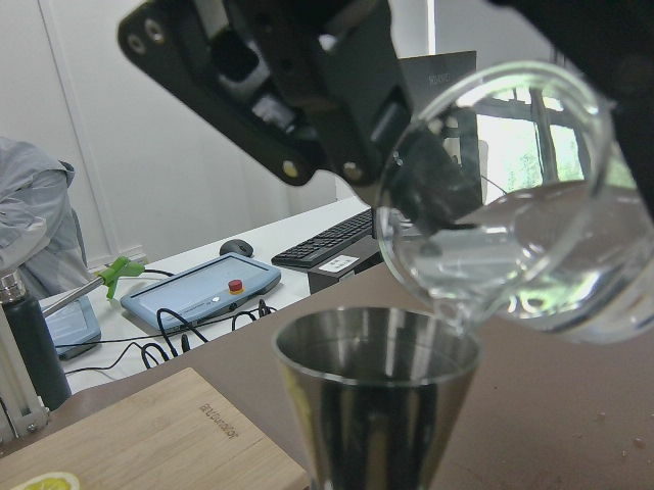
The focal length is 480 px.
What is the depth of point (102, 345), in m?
0.90
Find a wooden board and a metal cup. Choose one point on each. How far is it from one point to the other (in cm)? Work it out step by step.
Wooden board: pixel (134, 438), depth ≈ 47.7 cm
Metal cup: pixel (375, 393), depth ≈ 8.9 cm
Offset across the image ≈ 26.2 cm
Depth offset = 47.7 - 8.9 = 38.8 cm
Total distance = √(offset across the image² + depth offset²) = √(26.2² + 38.8²) = 46.8 cm
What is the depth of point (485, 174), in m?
0.11
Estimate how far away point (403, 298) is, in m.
0.73
